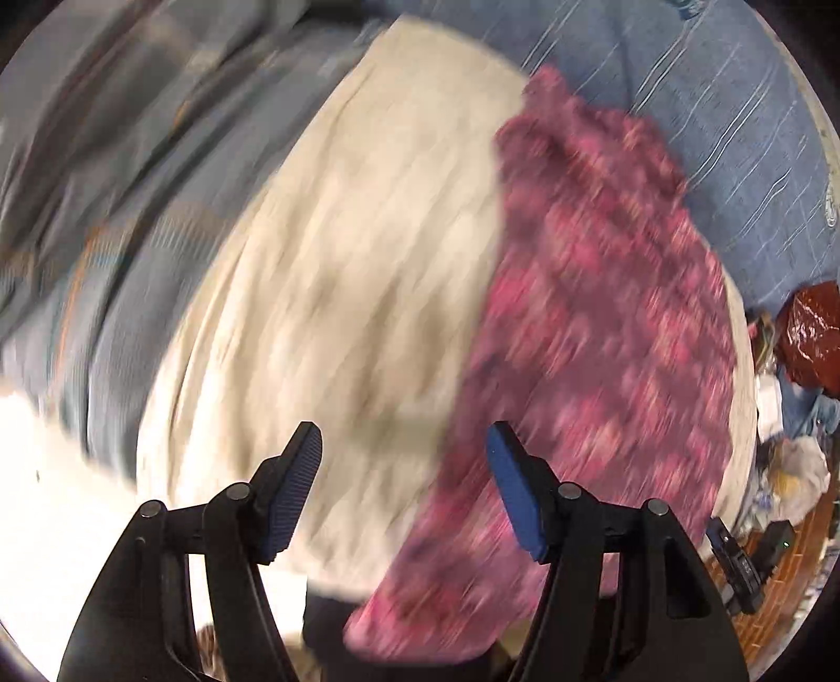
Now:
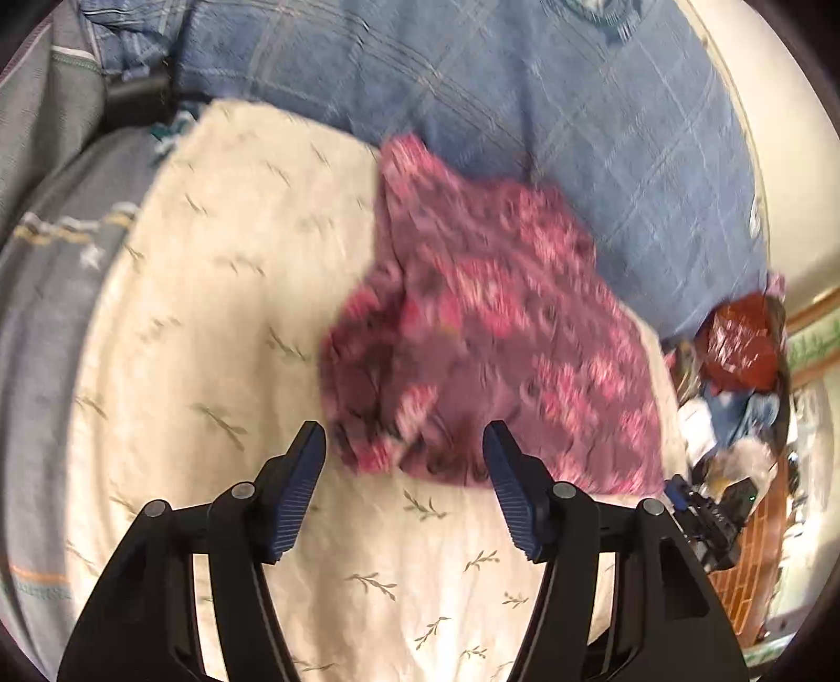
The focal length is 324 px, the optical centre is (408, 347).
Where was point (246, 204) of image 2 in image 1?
[445, 69]
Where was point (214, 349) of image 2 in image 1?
[433, 115]
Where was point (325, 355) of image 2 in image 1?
[498, 140]
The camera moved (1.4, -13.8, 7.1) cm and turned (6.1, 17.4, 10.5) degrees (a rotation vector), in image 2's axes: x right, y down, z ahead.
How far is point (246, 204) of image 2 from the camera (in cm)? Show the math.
In image 1: (445, 69)
Lens distortion: too large to triangulate
Depth by eye ≈ 15.1 cm
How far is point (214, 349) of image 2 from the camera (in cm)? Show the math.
In image 1: (433, 115)
Lens distortion: too large to triangulate
Depth by eye ≈ 12.0 cm
